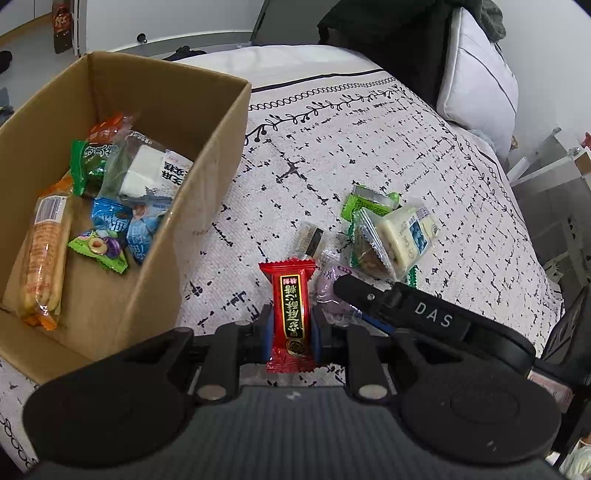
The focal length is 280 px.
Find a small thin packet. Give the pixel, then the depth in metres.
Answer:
[309,238], 0.228 metres

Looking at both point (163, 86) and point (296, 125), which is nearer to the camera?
point (163, 86)

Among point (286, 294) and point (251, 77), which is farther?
point (251, 77)

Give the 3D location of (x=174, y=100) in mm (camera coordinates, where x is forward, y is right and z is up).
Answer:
(168, -87, 107)

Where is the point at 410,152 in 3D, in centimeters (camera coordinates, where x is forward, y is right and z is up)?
(33.8, 16.1, 12.9)

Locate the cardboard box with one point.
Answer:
[207,207]

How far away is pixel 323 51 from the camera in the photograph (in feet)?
1.320

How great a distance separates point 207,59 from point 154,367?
1.203 feet

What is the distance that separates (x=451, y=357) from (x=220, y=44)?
5.103 ft

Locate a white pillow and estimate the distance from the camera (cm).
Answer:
(477,85), 39.2 cm

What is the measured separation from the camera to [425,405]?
5.1cm

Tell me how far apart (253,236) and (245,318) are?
0.210 ft

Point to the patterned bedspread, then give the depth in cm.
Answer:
(369, 141), 31.4 cm

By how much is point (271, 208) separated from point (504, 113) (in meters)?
0.653

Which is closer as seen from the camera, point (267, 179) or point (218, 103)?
point (218, 103)

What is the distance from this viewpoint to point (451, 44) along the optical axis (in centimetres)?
36.2

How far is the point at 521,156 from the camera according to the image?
62.8 cm

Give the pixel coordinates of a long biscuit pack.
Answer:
(42,257)

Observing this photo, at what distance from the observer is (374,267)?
206mm

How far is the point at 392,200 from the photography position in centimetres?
24.8

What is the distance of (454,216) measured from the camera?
0.320 m

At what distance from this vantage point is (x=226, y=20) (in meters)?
0.996

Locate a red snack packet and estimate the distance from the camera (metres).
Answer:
(291, 309), 0.138 metres
